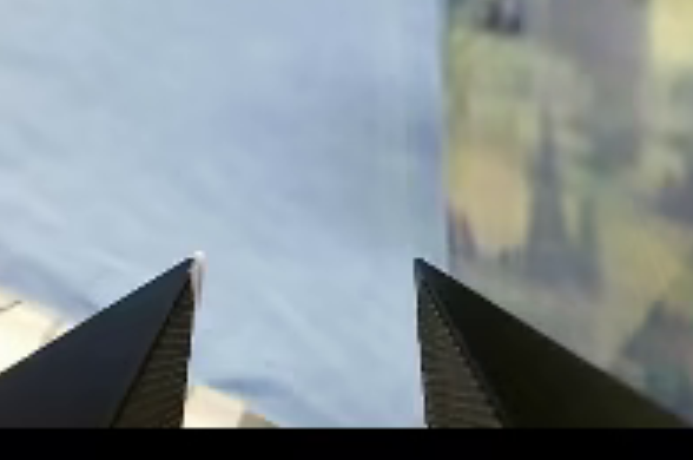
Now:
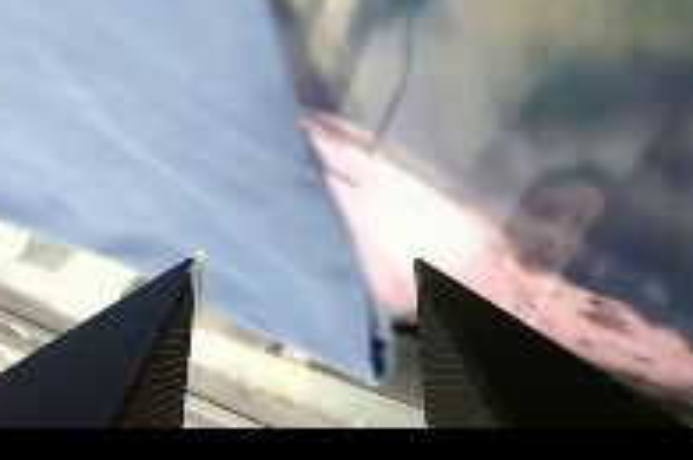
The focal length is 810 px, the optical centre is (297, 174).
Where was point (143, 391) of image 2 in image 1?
on the gripper
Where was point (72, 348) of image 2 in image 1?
on the gripper
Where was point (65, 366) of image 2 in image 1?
on the gripper
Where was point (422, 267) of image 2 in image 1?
on the gripper
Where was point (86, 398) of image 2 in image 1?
on the gripper
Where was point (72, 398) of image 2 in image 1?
on the gripper
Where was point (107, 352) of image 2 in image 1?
on the gripper
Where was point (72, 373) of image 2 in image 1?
on the gripper
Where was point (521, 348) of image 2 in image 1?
on the gripper
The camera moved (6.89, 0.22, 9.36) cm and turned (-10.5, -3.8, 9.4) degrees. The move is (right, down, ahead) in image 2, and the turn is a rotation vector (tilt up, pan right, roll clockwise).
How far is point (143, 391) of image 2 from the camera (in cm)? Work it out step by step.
Same point in image 1: it moves with the camera, so can't triangulate
Estimated depth ≈ 15.3 cm
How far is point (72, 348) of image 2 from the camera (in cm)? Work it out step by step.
Same point in image 1: it moves with the camera, so can't triangulate
Estimated depth ≈ 14.4 cm
